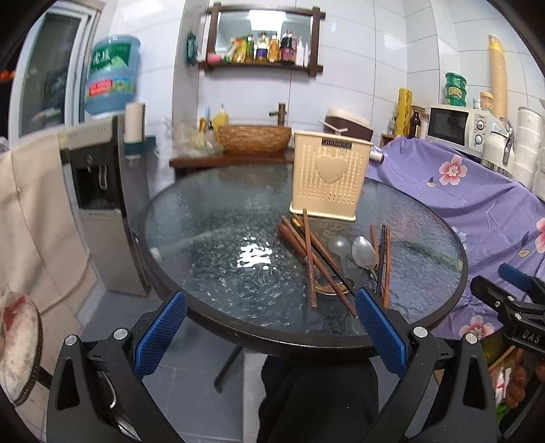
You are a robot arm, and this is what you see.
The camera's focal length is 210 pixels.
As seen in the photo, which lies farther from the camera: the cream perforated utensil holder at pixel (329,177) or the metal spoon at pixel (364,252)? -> The cream perforated utensil holder.
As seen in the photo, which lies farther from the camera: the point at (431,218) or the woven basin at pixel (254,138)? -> The woven basin at pixel (254,138).
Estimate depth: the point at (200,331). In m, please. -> 0.87 m.
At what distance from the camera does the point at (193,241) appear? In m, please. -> 0.31 m.
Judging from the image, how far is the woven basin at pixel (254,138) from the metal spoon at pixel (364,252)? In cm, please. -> 77 cm.
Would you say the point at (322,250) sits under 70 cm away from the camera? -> Yes.
